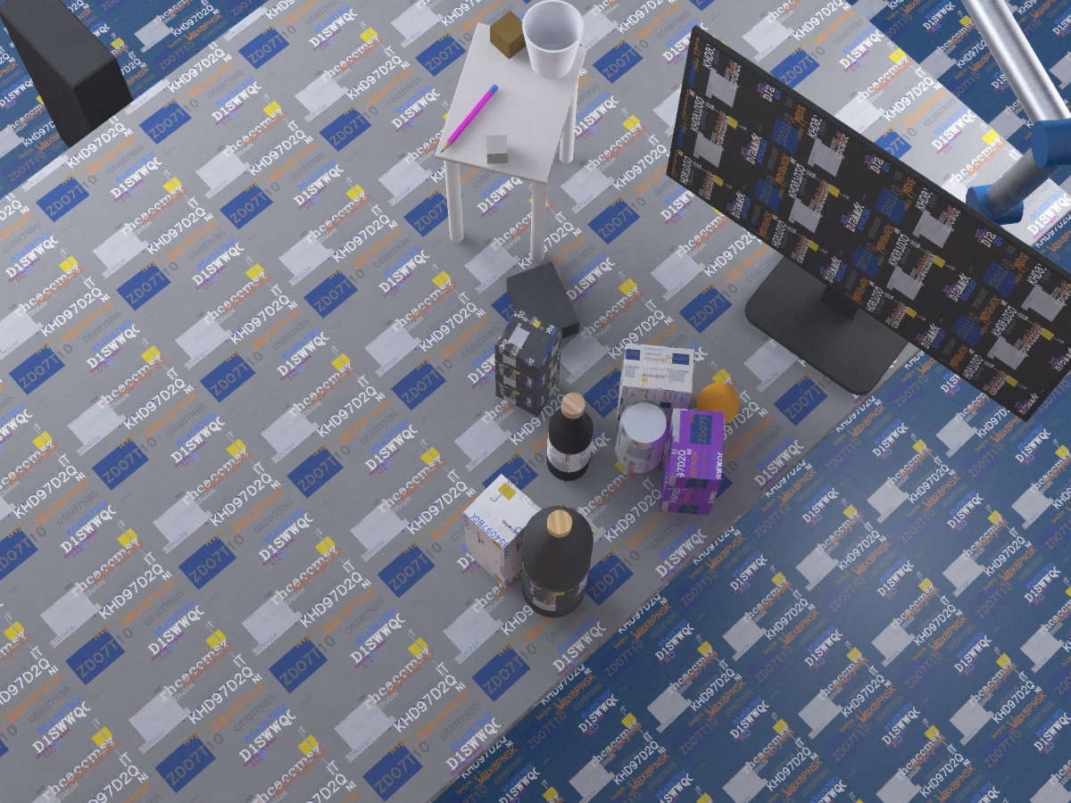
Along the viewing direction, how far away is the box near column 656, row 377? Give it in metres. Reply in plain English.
2.26 meters from the camera.

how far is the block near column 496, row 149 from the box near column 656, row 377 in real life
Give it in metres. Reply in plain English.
Somewhere around 0.37 meters.

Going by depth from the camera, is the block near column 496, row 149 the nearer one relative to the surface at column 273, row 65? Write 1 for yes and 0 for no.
1

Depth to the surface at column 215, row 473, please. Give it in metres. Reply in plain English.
Close to 2.37 meters.

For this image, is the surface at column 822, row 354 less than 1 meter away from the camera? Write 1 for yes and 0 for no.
0

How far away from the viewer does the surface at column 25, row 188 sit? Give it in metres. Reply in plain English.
I'd say 2.53 meters.

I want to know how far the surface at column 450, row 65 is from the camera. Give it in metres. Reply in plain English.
2.61 meters, roughly.

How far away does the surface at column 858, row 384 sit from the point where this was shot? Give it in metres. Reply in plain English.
2.42 meters or so.

